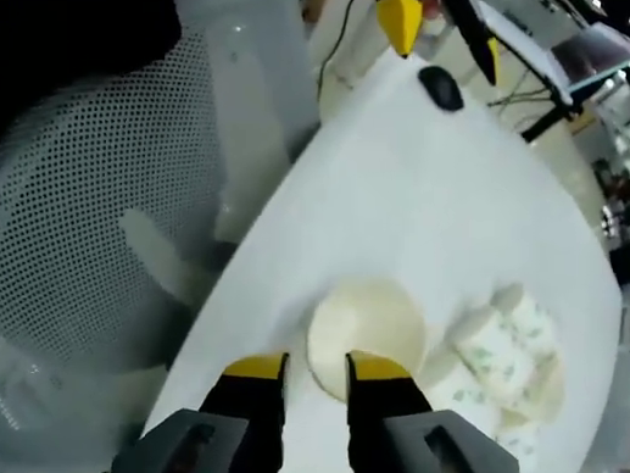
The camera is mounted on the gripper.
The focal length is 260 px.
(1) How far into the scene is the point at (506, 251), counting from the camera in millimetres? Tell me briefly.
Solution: 268 mm from the camera.
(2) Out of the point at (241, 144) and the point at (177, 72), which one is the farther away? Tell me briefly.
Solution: It would be the point at (241, 144).
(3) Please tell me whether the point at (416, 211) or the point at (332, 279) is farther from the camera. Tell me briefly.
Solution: It would be the point at (416, 211).
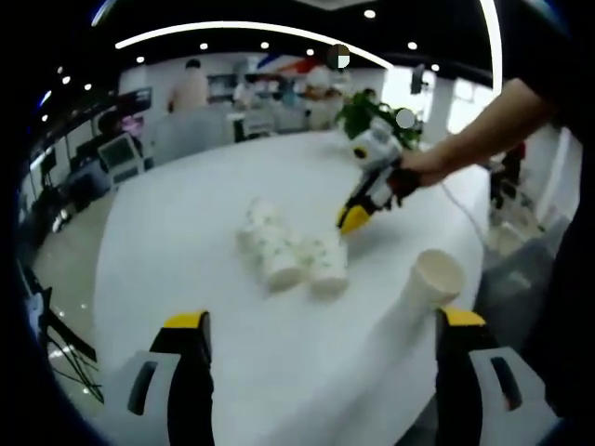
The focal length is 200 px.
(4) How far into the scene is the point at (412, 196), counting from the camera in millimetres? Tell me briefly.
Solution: 577 mm from the camera.
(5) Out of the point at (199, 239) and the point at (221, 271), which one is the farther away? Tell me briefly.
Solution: It would be the point at (199, 239).
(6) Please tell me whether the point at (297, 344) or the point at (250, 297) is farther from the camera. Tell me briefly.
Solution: It would be the point at (250, 297).
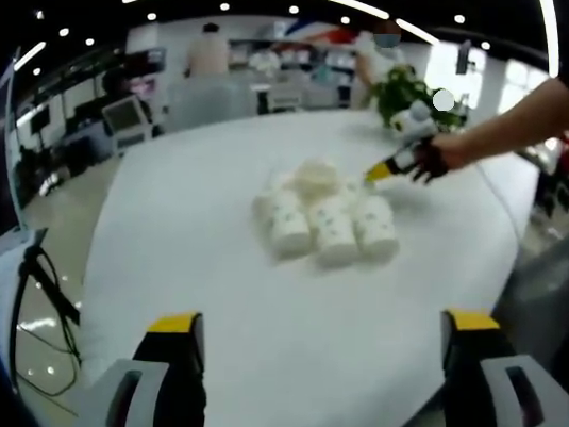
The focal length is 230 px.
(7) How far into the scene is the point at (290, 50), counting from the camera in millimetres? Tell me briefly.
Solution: 4080 mm from the camera.
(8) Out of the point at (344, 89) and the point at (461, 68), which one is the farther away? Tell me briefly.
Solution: It would be the point at (344, 89).
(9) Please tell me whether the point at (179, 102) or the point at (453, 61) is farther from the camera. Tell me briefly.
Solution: It would be the point at (453, 61).
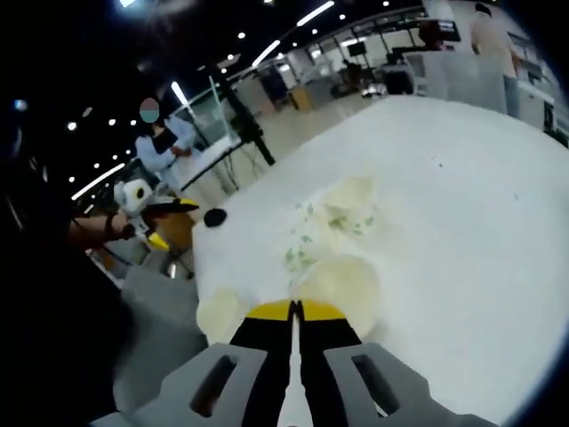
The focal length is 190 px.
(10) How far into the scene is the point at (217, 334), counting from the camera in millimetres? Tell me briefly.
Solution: 172 mm from the camera.
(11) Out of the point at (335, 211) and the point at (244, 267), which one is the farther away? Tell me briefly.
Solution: It would be the point at (244, 267).
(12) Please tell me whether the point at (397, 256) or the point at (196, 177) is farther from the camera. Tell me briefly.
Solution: It would be the point at (196, 177).
